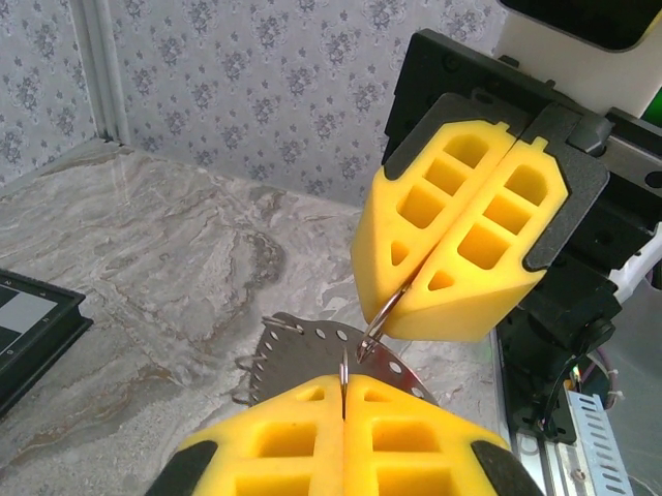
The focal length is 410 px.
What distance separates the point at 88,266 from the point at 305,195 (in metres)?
0.347

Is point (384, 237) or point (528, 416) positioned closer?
point (384, 237)

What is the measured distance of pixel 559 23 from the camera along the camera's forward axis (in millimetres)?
109

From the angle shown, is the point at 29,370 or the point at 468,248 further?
the point at 29,370

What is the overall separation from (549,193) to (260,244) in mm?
507

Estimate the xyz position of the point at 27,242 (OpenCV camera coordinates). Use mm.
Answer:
(-394, -8, 512)

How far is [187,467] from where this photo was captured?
58 millimetres

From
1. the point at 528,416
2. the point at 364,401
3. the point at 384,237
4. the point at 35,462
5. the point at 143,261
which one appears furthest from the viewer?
the point at 143,261

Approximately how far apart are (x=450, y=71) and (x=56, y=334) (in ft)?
1.397

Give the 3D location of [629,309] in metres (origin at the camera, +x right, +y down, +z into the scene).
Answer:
(0.444, 0.092, 0.607)

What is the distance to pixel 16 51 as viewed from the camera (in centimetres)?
58.4

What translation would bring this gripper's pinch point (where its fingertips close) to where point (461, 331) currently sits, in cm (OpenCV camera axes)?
(3.3, -1.2, 1.9)

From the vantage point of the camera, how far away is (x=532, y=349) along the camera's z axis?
451 mm

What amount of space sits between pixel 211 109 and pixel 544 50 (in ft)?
2.326

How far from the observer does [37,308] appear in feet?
1.286

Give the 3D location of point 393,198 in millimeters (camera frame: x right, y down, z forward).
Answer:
(15, -13, 108)

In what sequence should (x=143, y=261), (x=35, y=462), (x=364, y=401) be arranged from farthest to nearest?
1. (x=143, y=261)
2. (x=35, y=462)
3. (x=364, y=401)

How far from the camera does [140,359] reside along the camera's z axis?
41.4 cm

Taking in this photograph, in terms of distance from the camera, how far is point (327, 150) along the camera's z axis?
2.426ft

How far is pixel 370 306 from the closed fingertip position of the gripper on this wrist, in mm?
24

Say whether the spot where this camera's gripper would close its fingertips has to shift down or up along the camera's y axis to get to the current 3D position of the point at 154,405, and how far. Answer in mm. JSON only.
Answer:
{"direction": "down", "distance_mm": 113}

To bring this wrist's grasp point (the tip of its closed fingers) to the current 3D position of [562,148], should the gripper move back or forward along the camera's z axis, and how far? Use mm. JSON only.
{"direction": "forward", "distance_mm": 20}

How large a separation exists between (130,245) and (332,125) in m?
0.382

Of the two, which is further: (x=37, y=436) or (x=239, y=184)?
(x=239, y=184)

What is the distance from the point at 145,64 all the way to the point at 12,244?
1.292 feet

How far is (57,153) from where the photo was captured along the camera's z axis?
701mm

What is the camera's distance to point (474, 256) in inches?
4.27
